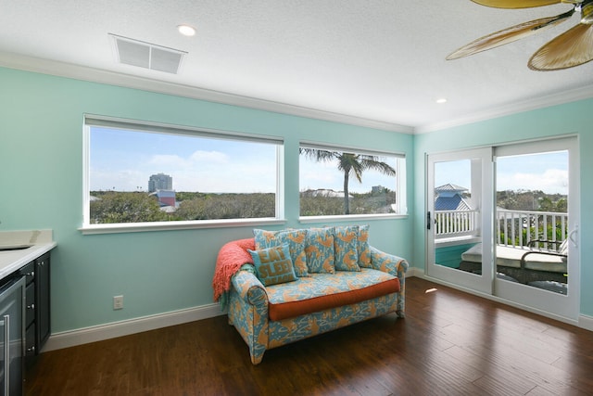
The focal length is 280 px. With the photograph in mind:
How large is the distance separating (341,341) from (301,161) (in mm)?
2270

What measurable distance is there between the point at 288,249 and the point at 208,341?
1.15 metres

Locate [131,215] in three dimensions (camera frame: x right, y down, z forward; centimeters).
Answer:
(-173, 18, 289)

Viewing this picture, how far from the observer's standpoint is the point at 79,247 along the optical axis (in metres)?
2.54

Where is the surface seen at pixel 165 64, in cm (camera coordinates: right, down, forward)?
(-115, -117, 242)

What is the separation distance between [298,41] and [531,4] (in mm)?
1362

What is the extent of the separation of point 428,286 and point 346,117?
281 centimetres

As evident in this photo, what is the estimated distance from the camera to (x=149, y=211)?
2971 millimetres

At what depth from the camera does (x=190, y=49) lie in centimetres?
220

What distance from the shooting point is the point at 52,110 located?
8.03ft

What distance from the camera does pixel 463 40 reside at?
2.03 m

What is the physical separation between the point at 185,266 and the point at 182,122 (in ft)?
5.06

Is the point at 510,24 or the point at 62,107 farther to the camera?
the point at 62,107

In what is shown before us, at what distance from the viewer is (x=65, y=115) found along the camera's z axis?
249 centimetres

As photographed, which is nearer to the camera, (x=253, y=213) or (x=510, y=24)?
(x=510, y=24)

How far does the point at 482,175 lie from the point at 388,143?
1.38m

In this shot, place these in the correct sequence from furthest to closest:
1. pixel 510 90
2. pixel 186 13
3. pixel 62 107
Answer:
pixel 510 90 > pixel 62 107 > pixel 186 13

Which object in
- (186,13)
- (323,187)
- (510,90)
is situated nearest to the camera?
(186,13)

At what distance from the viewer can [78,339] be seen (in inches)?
98.8

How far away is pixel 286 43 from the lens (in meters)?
2.09

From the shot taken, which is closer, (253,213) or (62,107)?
(62,107)

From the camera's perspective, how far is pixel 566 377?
2.09 m

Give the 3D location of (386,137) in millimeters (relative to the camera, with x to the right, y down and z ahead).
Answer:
(1453, -969, 4449)
